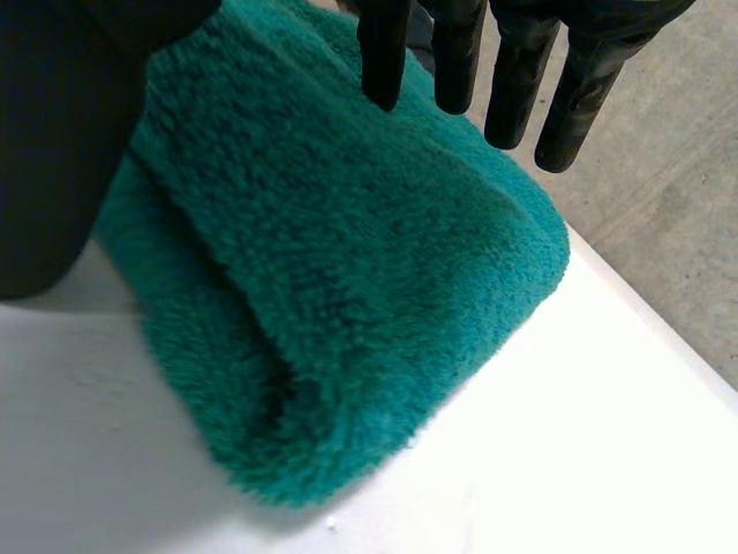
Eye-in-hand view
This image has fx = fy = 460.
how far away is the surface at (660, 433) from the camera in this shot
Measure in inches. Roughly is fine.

About 10 inches

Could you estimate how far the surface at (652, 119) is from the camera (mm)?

About 593 millimetres

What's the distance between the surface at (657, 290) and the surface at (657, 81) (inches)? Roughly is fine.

About 11 inches

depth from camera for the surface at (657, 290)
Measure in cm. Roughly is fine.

About 58 centimetres

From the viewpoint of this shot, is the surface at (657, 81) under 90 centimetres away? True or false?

True

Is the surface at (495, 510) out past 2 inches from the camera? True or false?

True

